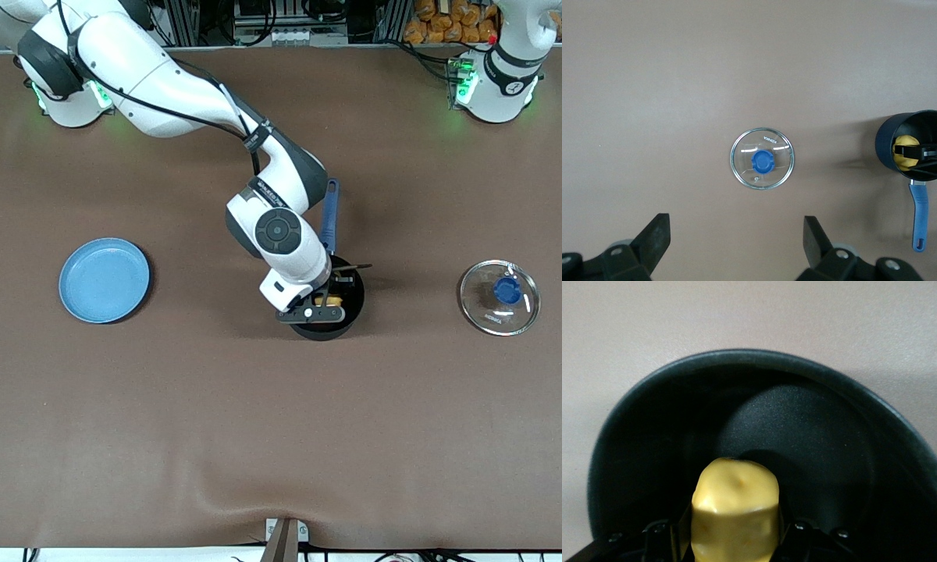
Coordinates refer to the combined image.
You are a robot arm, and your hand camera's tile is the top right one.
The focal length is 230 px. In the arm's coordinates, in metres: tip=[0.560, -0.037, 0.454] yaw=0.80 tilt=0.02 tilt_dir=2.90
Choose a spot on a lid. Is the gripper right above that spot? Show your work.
Lid: pixel (762, 159)
Spot straight below the gripper: (750, 154)
Gap right in the image ≈ 0.033 m
Gap up in the image ≈ -0.005 m
Image right, in the arm's axes = (cos(yaw), sin(yaw)) = (cos(0.80), sin(0.80)) = (0.697, 0.717)
Image up, in the arm's axes = (-sin(yaw), cos(yaw)) = (-0.717, 0.697)
Move = gap right × image right + gap up × image up = 0.033 × (0.697, 0.717) + (-0.005) × (-0.717, 0.697) = (0.027, 0.020) m
Target = tip + move = (0.560, -0.037) + (0.027, 0.020) = (0.587, -0.017) m
Length of the move = √(0.027² + 0.020²) = 0.034 m
Lined up (within 0.02 m)? 0.034 ≥ 0.02, so no
